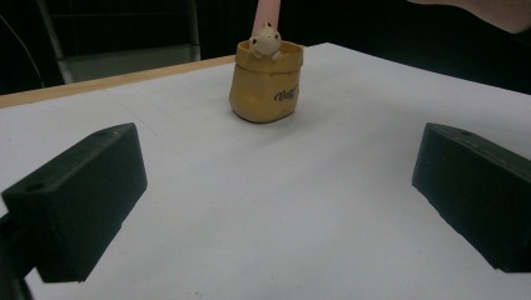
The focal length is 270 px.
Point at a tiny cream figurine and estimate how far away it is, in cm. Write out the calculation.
Location: (264, 41)
Edges: (256, 57), (278, 33)
Apparent size = √((278 − 256)² + (57 − 33)²) = 33 px
Physical size ≈ 3.1 cm
Depth = focal length × physical size / apparent size = 270 × 3.1 / 33 = 25.4 cm
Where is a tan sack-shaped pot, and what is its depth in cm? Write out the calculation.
Location: (264, 89)
Edges: (233, 77), (299, 85)
Apparent size = √((299 − 233)² + (85 − 77)²) = 66 px
Physical size ≈ 7.6 cm
Depth = focal length × physical size / apparent size = 270 × 7.6 / 66 = 31.1 cm
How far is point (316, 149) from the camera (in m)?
0.28
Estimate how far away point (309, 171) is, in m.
0.25
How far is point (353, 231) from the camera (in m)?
0.20
